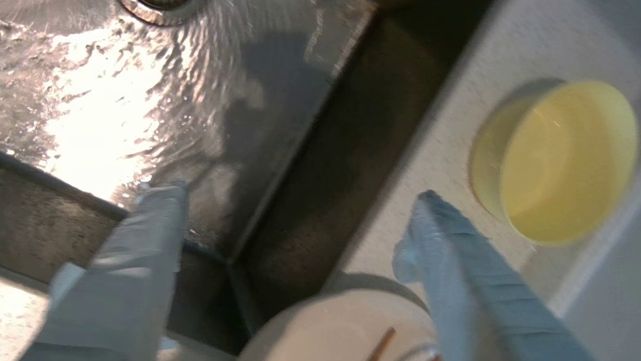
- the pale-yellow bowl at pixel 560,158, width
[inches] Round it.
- approx. 5 in
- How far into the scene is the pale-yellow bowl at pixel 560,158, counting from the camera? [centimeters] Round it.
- approx. 32 cm
